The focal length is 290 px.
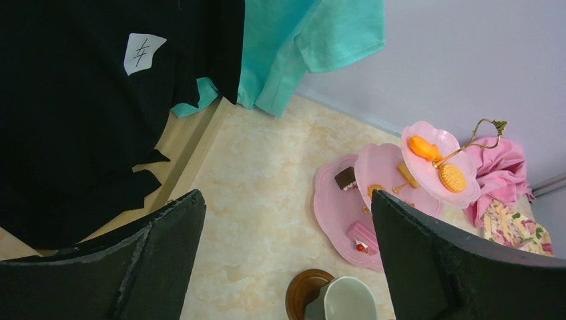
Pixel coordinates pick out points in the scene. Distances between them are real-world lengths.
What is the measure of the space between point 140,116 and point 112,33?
0.121m

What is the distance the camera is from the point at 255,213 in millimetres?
544

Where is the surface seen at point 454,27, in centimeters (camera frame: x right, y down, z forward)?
(33.4, -26.5, 57.0)

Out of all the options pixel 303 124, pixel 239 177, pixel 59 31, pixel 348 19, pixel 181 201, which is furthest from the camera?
pixel 303 124

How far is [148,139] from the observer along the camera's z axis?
428mm

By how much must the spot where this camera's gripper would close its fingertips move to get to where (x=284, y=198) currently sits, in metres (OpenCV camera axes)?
(-0.007, 0.058, 0.431)

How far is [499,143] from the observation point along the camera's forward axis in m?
0.763

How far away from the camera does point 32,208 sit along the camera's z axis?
0.378m

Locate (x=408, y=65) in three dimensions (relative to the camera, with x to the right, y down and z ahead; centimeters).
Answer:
(27.6, -21.7, 65.8)

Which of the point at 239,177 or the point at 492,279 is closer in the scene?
the point at 492,279

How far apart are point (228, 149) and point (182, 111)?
120mm

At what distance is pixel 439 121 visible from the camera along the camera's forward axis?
76.9 centimetres

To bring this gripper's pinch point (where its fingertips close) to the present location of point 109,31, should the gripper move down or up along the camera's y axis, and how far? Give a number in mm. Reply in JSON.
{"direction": "up", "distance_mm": 140}

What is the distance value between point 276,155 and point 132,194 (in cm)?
28.7

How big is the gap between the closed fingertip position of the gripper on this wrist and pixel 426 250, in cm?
7.4

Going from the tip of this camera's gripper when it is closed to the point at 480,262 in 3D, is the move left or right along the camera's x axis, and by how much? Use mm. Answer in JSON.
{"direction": "right", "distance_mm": 44}

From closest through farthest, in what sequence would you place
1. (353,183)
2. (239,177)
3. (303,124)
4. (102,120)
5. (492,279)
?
(492,279), (102,120), (239,177), (353,183), (303,124)

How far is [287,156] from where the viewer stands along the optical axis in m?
0.636

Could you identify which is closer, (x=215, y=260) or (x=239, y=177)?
(x=215, y=260)

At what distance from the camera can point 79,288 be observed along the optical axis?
60 millimetres

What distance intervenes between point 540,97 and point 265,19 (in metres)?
0.648

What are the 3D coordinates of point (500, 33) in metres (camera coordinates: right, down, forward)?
(0.420, -0.250, 0.560)

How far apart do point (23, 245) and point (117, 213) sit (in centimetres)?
17.6

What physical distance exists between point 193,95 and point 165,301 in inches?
16.75

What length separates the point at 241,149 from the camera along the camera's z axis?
1.989 ft

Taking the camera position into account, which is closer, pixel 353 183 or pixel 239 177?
pixel 239 177

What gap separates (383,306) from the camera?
53.3 cm
